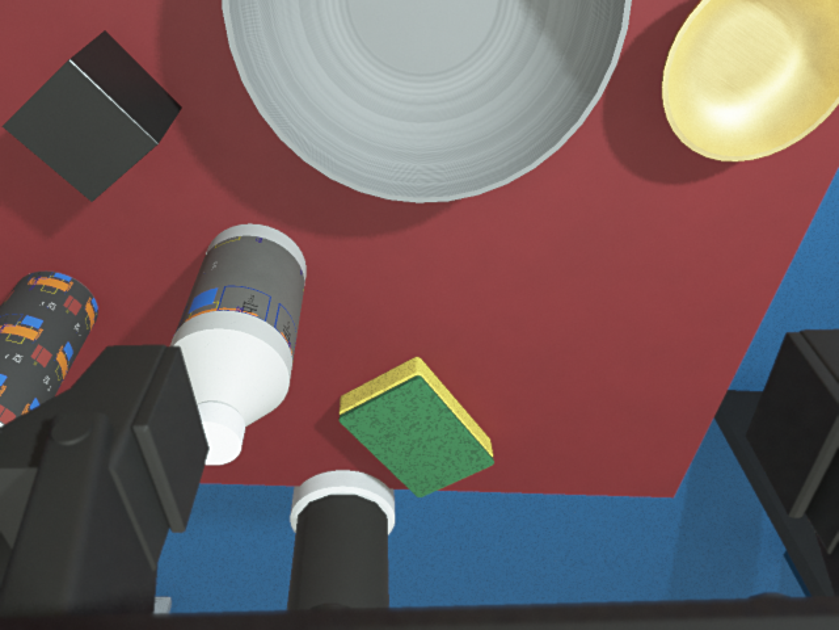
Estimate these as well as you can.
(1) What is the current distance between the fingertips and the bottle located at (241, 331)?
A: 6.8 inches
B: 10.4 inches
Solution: B: 10.4 inches
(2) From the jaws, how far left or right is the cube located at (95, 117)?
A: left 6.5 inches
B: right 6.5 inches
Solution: A: left 6.5 inches
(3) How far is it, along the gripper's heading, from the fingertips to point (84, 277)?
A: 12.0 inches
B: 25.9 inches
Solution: A: 12.0 inches
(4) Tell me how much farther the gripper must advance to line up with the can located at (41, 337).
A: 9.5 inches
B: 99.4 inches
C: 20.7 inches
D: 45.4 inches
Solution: A: 9.5 inches
